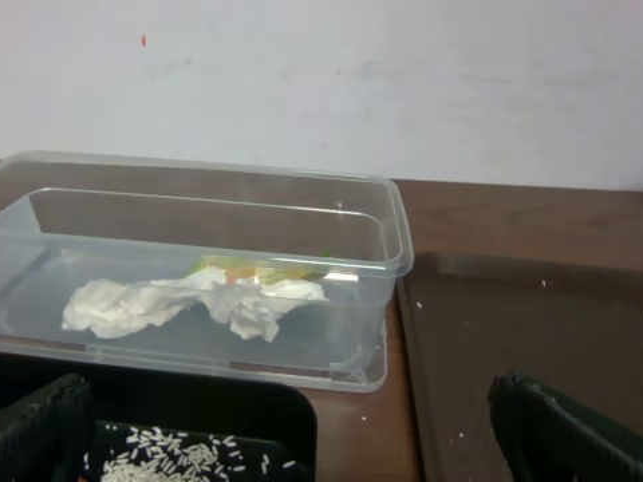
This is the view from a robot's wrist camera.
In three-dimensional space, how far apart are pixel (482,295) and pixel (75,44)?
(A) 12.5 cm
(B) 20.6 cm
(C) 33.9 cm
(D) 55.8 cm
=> (D) 55.8 cm
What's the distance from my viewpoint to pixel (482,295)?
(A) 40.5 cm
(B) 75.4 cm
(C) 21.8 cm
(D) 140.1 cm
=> (A) 40.5 cm
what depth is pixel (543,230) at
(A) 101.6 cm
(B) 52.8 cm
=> (B) 52.8 cm
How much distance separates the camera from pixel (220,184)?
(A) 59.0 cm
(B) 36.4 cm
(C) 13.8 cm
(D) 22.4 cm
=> (B) 36.4 cm
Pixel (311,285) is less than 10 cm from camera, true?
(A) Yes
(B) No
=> (B) No
